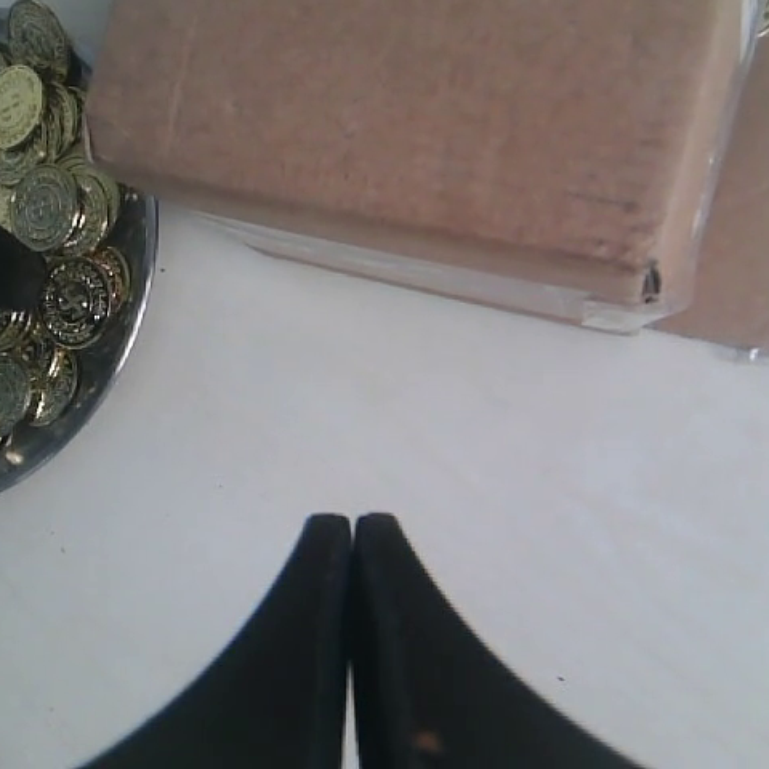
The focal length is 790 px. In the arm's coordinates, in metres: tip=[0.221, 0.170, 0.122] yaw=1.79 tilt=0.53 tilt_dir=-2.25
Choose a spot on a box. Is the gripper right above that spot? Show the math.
Box: at (505, 152)
Where the gripper would land: (488, 478)
Error right in the image ≈ 0.018 m
Error up in the image ≈ 0.073 m
Image right, in the arm's axes = (cos(yaw), sin(yaw)) = (cos(1.79), sin(1.79)) = (-0.217, 0.976)
Image up, in the arm's axes = (-sin(yaw), cos(yaw)) = (-0.976, -0.217)
Move = error right * image right + error up * image up = 0.018 * (-0.217, 0.976) + 0.073 * (-0.976, -0.217) = (-0.075, 0.002) m
Goal = tip + move = (0.221, 0.170) + (-0.075, 0.002) = (0.146, 0.172) m
Distance to move = sqrt((-0.075)^2 + 0.002^2) = 0.075 m
Lined up (within 0.02 m)? 0.075 >= 0.02, so no
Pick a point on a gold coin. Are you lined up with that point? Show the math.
Gold coin: at (15, 100)
Where the gripper would land: (488, 478)
Error right in the image ≈ -0.190 m
Error up in the image ≈ 0.140 m
Image right, in the arm's axes = (cos(yaw), sin(yaw)) = (cos(1.79), sin(1.79)) = (-0.217, 0.976)
Image up, in the arm's axes = (-sin(yaw), cos(yaw)) = (-0.976, -0.217)
Move = error right * image right + error up * image up = -0.190 * (-0.217, 0.976) + 0.140 * (-0.976, -0.217) = (-0.095, -0.216) m
Goal = tip + move = (0.221, 0.170) + (-0.095, -0.216) = (0.126, -0.046) m
Distance to move = sqrt((-0.095)^2 + (-0.216)^2) = 0.236 m
Lined up (within 0.02 m)? 0.236 >= 0.02, so no
